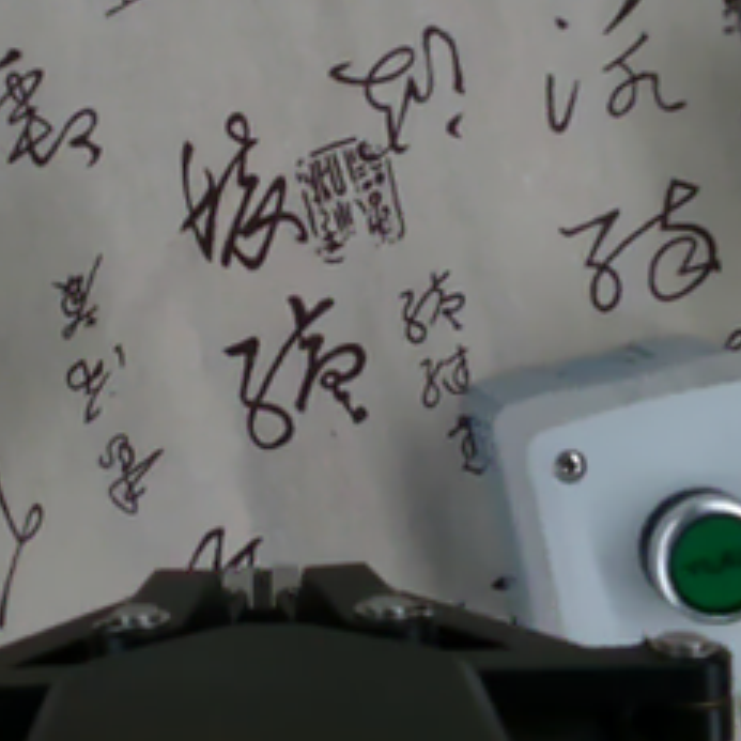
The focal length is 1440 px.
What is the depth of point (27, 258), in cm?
39.5
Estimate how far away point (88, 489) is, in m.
0.401
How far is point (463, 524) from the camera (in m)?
0.409
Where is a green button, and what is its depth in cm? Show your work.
Position in the image: (720, 559)
Edge pixels: (720, 514), (720, 614)
Apparent span = 614 - 514 = 100 px
Actual span ≈ 2.3 cm
Depth = focal length · actual span / apparent span = 1440 · 2.3 / 100 = 33.1 cm
